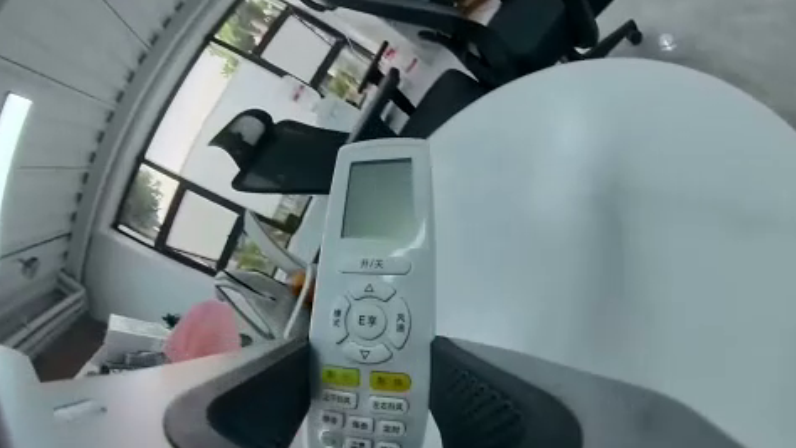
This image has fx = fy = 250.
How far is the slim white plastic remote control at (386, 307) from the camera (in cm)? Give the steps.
Physical size ≈ 4.6 cm
Edge pixels: (314, 301), (434, 311)
Size in pixels = sqrt((434 - 314)^2 + (311 - 301)^2) = 120 px
Distance = focal length * physical size / size in pixels = 250 * 4.6 / 120 = 9.6 cm
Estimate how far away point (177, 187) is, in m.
2.597
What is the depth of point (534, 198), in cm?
15.9
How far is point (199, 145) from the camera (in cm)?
261.5
